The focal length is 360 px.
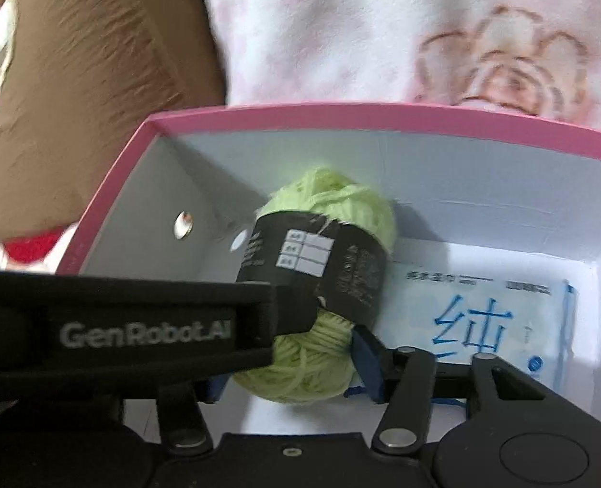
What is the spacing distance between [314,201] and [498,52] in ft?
0.400

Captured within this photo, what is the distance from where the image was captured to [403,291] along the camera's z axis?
0.186 meters

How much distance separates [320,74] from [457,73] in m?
0.078

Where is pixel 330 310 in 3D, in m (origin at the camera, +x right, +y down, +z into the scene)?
(0.013, 0.028, 0.148)

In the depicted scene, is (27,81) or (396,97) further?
(27,81)

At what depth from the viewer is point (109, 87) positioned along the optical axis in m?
0.221

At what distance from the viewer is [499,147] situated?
5.37 inches

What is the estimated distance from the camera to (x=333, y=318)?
0.484ft

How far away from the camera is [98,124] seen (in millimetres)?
239

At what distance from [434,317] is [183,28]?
0.255 metres

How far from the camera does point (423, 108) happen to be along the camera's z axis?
0.135 metres

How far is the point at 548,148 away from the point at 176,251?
0.728 feet

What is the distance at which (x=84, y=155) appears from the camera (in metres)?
0.260

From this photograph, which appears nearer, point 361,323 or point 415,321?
point 361,323

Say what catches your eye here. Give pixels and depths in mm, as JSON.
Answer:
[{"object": "box", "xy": [389, 114], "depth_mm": 144}]

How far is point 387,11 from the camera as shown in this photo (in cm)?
14.9

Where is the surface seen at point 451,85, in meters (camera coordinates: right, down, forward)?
(0.076, -0.080, 0.155)

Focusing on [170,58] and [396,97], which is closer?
[396,97]
